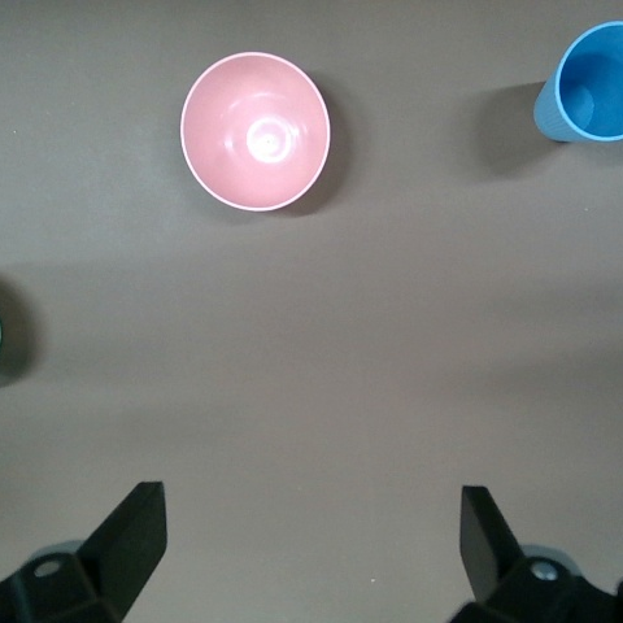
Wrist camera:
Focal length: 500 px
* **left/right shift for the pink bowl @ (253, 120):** 80 millimeters to the left
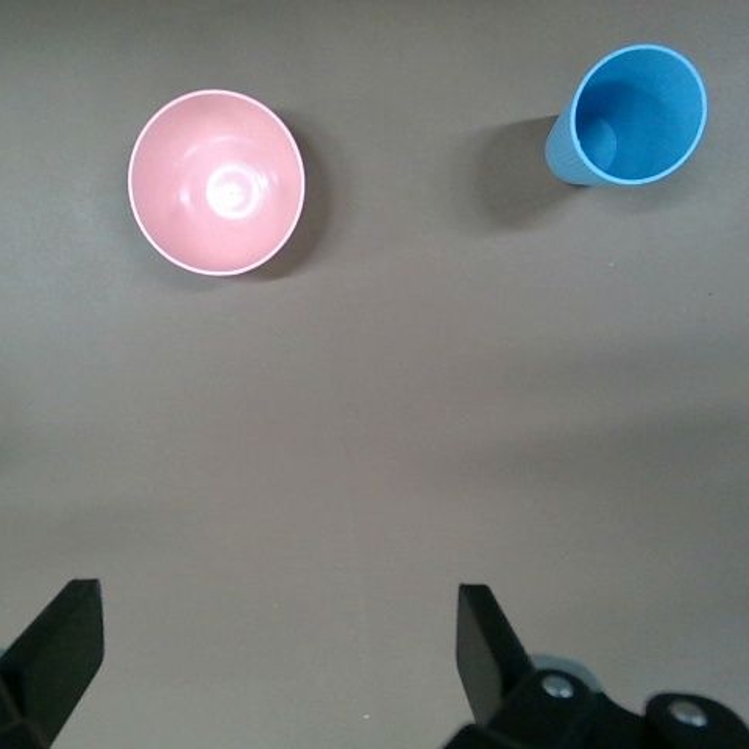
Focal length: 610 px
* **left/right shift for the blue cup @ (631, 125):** 242 millimeters to the right
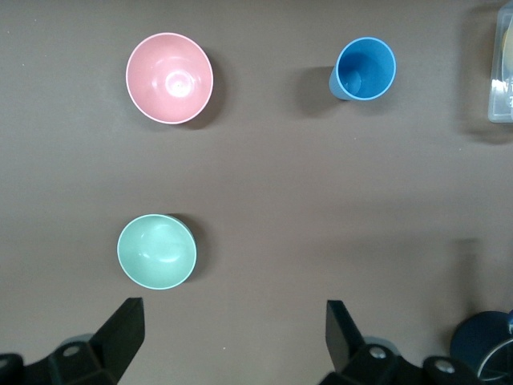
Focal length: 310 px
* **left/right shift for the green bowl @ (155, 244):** 174 millimeters to the left
